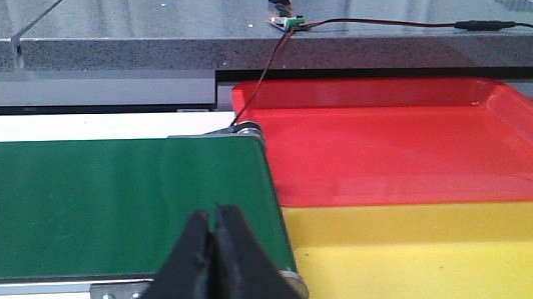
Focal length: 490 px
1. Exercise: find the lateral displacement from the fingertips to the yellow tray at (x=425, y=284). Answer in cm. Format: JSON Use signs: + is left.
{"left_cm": -14.4}
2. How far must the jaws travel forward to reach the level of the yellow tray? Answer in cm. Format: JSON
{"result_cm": 17.2}
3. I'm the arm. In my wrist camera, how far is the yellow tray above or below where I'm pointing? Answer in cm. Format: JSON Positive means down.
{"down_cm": 15.6}
